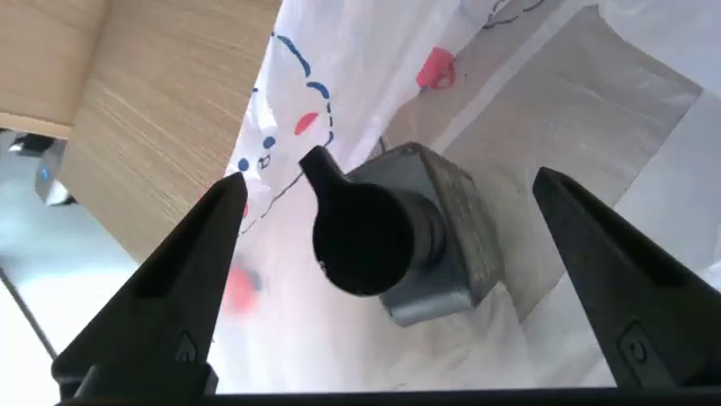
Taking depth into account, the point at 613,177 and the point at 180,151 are 12 inches apart.
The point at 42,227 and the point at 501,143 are 93 inches apart.
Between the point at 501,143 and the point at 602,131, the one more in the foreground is the point at 602,131.
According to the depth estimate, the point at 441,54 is 8 inches from the camera.
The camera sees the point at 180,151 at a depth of 12 inches.
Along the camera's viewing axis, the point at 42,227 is 73 inches out.
